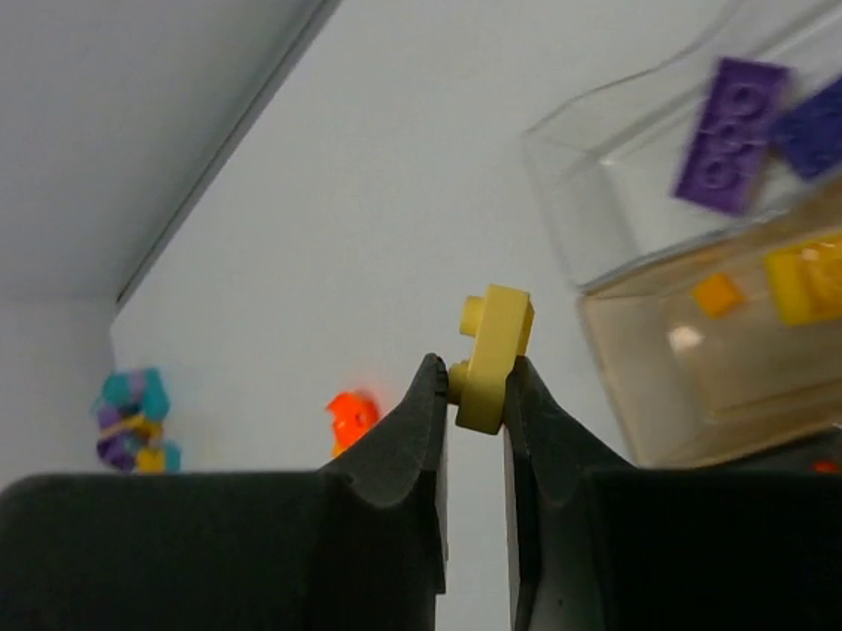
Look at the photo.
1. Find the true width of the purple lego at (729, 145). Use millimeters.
Around 30 mm across.
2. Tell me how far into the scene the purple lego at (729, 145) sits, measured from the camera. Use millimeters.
Roughly 251 mm from the viewpoint.
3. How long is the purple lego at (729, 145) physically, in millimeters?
61 mm or so.
